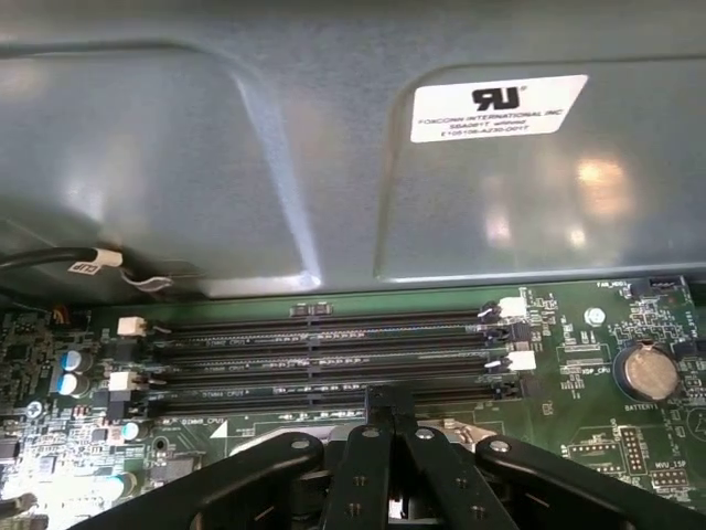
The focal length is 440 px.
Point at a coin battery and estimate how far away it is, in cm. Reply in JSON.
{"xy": [645, 371], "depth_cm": 16.7}
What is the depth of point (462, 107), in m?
0.080
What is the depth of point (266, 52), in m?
0.066
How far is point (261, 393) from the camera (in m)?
0.172
